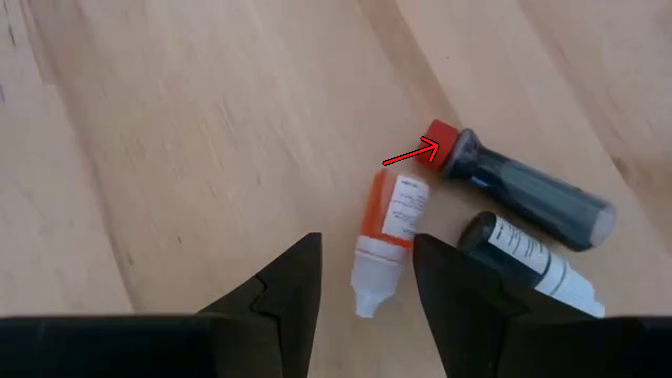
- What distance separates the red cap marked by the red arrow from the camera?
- 11.4 centimetres.
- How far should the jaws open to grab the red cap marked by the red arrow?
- 1.0 centimetres.
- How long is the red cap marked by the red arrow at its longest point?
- 1.6 centimetres.
